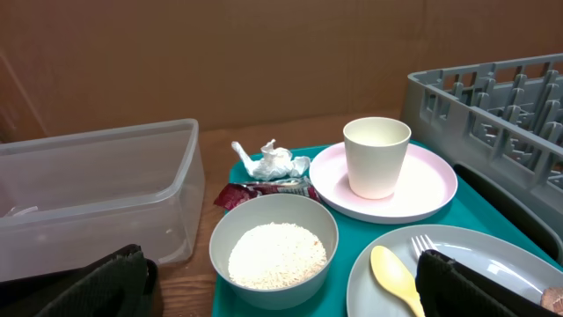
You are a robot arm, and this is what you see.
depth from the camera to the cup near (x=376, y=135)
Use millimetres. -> About 361 millimetres from the camera.
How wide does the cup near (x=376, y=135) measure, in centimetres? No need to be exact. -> I'd say 6 centimetres.
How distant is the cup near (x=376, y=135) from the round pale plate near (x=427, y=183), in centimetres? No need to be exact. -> ~10 centimetres
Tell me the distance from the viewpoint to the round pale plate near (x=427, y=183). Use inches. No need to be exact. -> 15 inches from the camera.
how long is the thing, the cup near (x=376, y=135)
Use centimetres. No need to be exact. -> close to 10 centimetres
